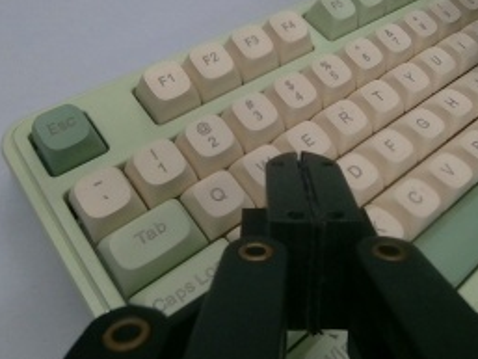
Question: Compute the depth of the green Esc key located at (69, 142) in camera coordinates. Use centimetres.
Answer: about 12.5 cm

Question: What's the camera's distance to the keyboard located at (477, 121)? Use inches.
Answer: about 6.4 in

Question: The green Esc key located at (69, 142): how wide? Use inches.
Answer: about 0.7 in

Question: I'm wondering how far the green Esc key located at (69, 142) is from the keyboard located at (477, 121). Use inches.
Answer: about 6.0 in

